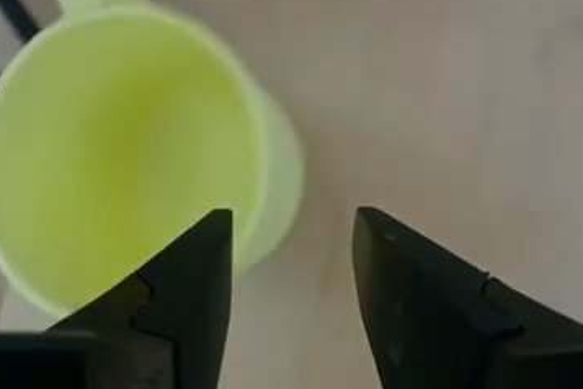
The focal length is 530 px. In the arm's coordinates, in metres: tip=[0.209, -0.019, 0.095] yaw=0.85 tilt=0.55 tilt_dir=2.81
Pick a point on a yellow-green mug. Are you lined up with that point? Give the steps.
Yellow-green mug: pixel (137, 138)
Going straight down, the gripper lands at: (333, 231)
Error right in the image ~ -0.066 m
Error up in the image ~ 0.034 m
Image right, in the arm's axes = (cos(yaw), sin(yaw)) = (cos(0.85), sin(0.85)) = (0.660, 0.751)
Image up, in the arm's axes = (-sin(yaw), cos(yaw)) = (-0.751, 0.660)
Move = error right * image right + error up * image up = -0.066 * (0.660, 0.751) + 0.034 * (-0.751, 0.660) = (-0.069, -0.027) m
Goal = tip + move = (0.209, -0.019) + (-0.069, -0.027) = (0.140, -0.046) m
Distance to move = sqrt((-0.069)**2 + (-0.027)**2) = 0.074 m
Lined up (within 0.02 m)? 0.074 >= 0.02, so no
